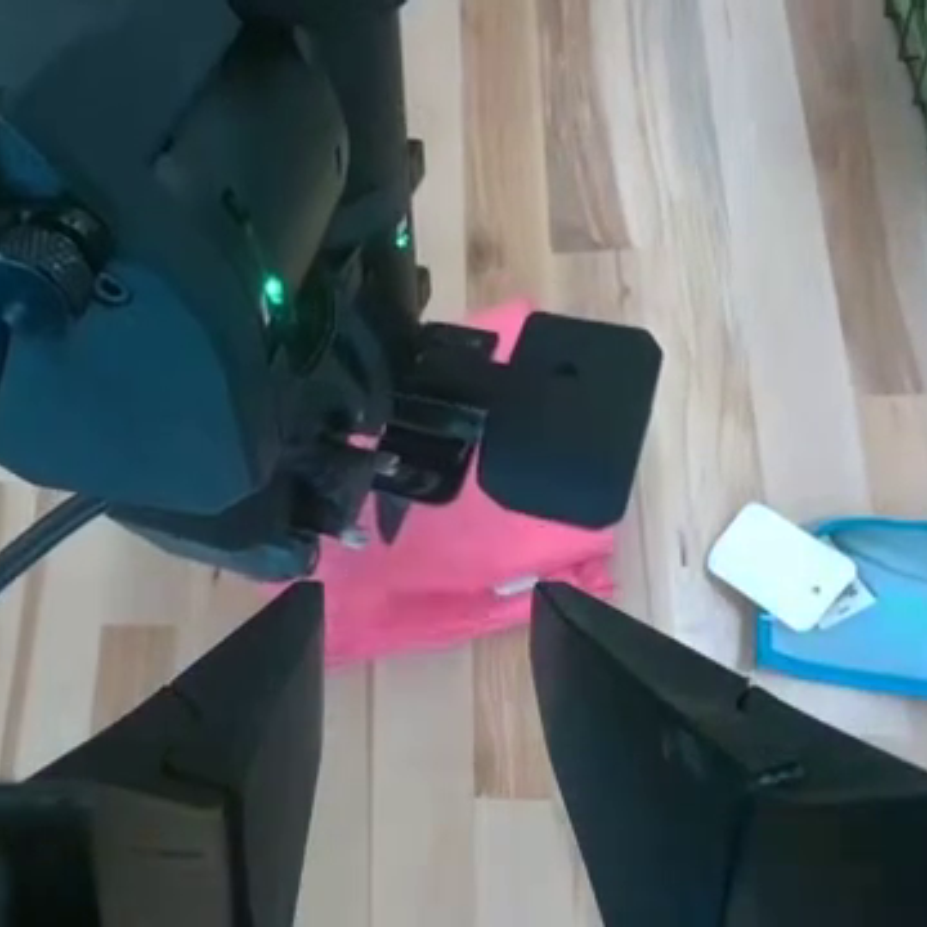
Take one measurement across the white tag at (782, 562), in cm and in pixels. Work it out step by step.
Real size ≈ 3.5 cm
Edge pixels: (755, 603), (803, 533)
Size in pixels = √((803 − 755)² + (603 − 533)²) = 85 px
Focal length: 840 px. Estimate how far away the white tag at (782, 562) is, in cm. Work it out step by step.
Depth = focal length × real size ÷ size in pixels = 840 × 3.5 ÷ 85 = 34.6 cm
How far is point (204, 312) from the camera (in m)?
0.109
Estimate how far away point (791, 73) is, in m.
0.438
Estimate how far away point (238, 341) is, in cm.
11.4
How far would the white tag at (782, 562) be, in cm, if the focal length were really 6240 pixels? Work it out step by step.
Depth = focal length × real size ÷ size in pixels = 6240 × 3.5 ÷ 85 = 256.9 cm
